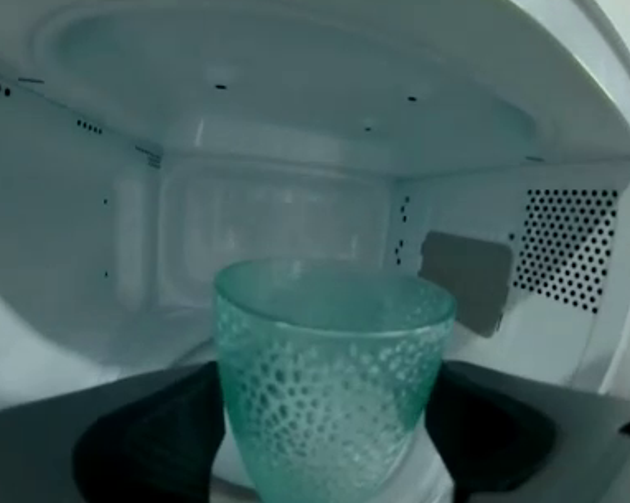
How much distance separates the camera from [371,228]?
291 mm

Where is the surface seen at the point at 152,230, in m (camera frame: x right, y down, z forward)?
(-0.172, -0.021, 0.240)

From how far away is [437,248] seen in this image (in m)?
0.20

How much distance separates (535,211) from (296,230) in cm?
22.4

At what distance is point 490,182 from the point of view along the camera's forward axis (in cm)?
14.8

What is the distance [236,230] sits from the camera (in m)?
0.27

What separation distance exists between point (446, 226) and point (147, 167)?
29.2 centimetres

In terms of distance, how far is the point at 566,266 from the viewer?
0.10 m

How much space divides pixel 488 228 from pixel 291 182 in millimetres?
201

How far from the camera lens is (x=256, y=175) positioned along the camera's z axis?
26.2cm

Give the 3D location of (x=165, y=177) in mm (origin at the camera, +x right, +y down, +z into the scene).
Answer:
(-161, -78, 242)

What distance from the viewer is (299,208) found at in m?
0.28

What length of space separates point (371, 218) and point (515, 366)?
211 mm

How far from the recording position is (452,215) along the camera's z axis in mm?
186

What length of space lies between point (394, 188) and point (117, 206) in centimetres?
28.9

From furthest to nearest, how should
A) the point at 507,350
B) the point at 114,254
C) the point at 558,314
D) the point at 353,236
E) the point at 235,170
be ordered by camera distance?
the point at 353,236
the point at 235,170
the point at 114,254
the point at 507,350
the point at 558,314

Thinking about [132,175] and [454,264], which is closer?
[454,264]

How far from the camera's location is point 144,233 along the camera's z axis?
233 millimetres

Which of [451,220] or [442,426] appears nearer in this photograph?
[442,426]

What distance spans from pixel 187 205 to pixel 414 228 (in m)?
0.24

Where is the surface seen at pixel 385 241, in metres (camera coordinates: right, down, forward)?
(0.084, -0.012, 0.290)

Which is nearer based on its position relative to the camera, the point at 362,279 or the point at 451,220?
the point at 362,279

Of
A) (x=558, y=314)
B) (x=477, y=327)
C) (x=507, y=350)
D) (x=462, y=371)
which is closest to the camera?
(x=462, y=371)
